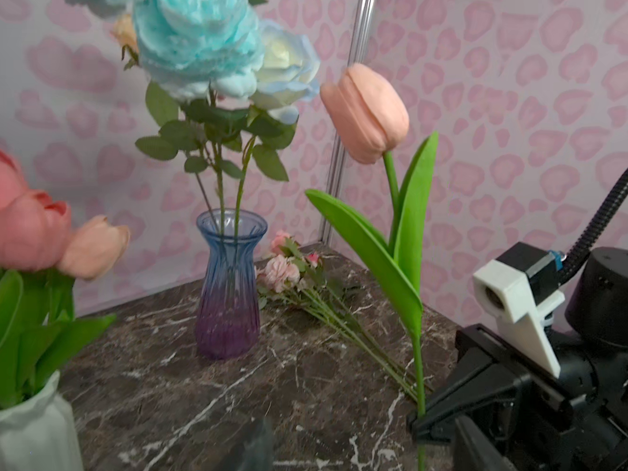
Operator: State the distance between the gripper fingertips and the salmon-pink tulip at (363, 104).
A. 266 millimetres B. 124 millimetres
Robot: B
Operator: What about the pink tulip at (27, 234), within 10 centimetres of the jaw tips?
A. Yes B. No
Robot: B
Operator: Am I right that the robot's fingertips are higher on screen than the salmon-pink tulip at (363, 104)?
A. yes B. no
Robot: B
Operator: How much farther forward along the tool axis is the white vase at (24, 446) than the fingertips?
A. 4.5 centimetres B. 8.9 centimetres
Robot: B
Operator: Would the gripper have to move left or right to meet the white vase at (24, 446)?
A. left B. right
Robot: A
